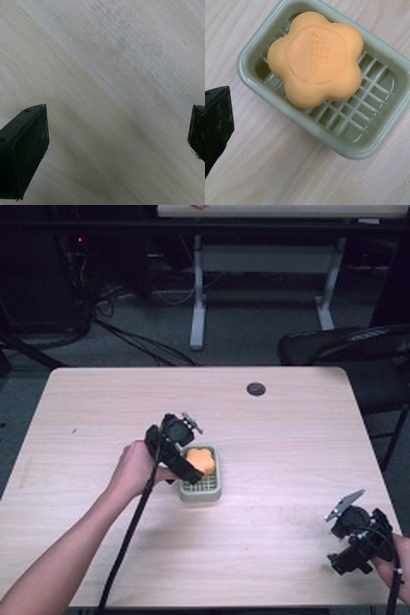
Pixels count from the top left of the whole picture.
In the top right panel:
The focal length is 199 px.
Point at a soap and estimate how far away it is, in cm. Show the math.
Pixel: (315, 60)
Opposite edges: (295, 17), (342, 99)
Apparent size = √((342 - 295)² + (99 - 17)²) = 95 px
Physical size ≈ 6.0 cm
Distance from the camera = focal length · physical size / apparent size = 199 · 6.0 / 95 = 12.6 cm
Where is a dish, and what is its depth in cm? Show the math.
Pixel: (384, 62)
Opposite edges: (260, 26), (395, 121)
Apparent size = √((395 - 260)² + (121 - 26)²) = 165 px
Physical size ≈ 12.2 cm
Distance from the camera = focal length · physical size / apparent size = 199 · 12.2 / 165 = 14.7 cm
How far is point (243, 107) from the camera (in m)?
0.176
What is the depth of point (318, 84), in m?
0.120
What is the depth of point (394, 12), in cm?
17.8
